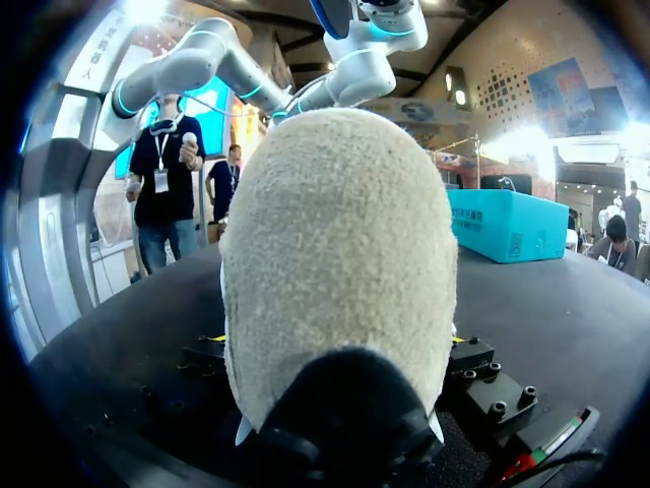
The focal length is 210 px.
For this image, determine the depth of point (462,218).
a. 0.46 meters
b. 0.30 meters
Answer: a.
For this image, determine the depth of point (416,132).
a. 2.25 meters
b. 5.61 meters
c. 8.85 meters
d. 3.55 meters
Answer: b.
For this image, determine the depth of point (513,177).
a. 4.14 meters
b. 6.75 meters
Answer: a.
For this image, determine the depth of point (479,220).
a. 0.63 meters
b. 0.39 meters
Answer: b.
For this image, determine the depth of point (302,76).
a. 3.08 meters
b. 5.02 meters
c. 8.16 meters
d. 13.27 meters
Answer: b.
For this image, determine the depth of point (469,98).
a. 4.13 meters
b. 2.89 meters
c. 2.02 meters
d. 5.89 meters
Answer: a.
